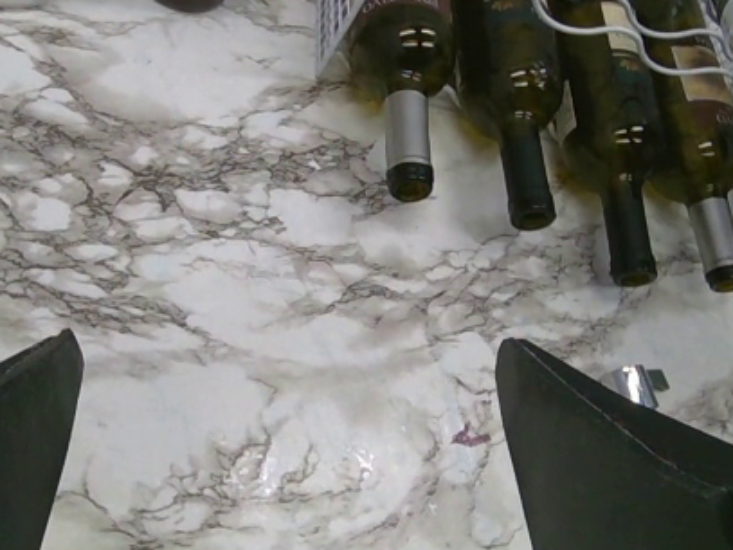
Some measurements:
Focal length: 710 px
which is nearer, the spot at (x=330, y=195) or the spot at (x=688, y=314)

spot at (x=330, y=195)

What's the depth to the spot at (x=431, y=220), in m? Just the number.

0.492

Quick one: depth of the spot at (x=146, y=38), in m? Just the number.

0.451

